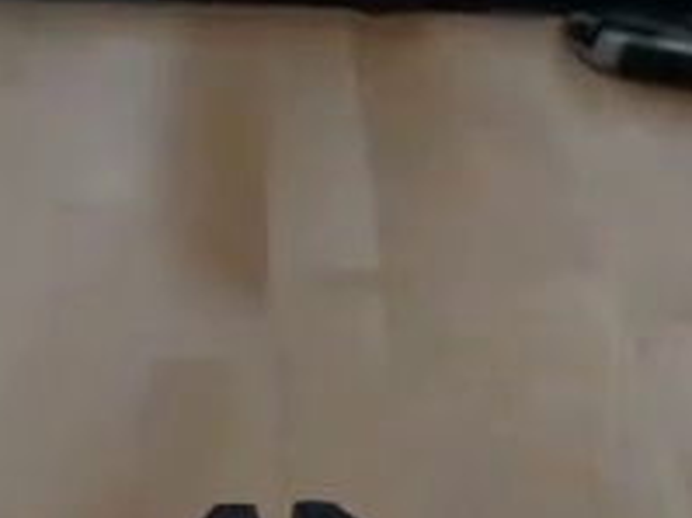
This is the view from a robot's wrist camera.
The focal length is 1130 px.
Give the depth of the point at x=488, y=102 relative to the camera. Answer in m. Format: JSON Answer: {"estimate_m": 0.555}
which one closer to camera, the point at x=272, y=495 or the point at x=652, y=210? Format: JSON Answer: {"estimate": "point at x=272, y=495"}
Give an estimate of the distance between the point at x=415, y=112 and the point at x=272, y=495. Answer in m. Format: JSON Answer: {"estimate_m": 0.246}
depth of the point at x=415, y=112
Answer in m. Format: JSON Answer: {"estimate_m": 0.540}
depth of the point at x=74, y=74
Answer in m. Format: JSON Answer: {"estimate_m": 0.540}
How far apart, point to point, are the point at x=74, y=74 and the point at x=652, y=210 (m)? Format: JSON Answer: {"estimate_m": 0.268}
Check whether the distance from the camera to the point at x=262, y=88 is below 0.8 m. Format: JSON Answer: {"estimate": true}
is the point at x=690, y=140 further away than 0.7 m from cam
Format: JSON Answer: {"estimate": false}
